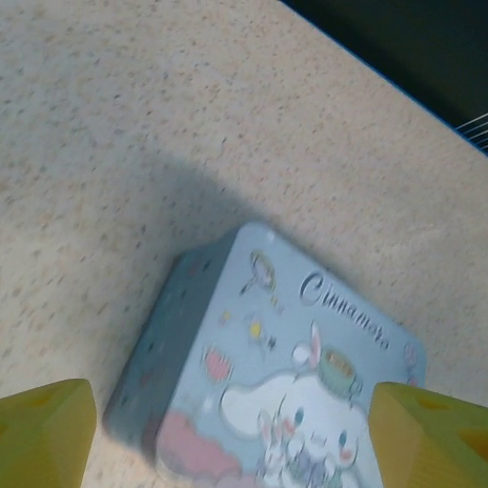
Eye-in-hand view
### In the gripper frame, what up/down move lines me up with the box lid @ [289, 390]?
Down 8.4 centimeters.

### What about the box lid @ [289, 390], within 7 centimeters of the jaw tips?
No.

